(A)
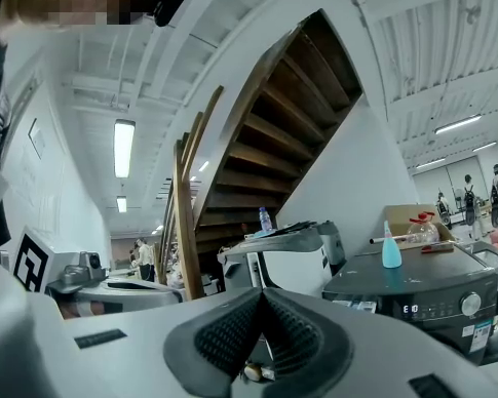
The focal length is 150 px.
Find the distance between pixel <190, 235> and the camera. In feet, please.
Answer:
5.3
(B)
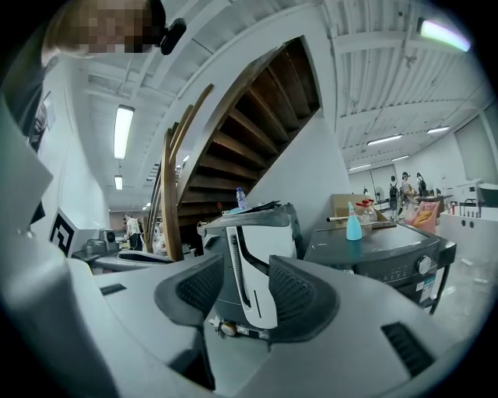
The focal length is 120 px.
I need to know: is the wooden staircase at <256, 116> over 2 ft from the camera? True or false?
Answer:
true
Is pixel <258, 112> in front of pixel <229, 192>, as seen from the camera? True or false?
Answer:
true
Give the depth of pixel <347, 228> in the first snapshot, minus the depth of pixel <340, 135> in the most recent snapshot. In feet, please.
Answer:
-3.0
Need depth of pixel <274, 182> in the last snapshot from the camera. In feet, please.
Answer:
6.7
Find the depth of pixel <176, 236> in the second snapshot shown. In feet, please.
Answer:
4.0
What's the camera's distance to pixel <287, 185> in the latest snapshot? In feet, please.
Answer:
6.3
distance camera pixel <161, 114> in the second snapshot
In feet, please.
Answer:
4.2
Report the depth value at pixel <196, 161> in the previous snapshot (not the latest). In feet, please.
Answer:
7.3
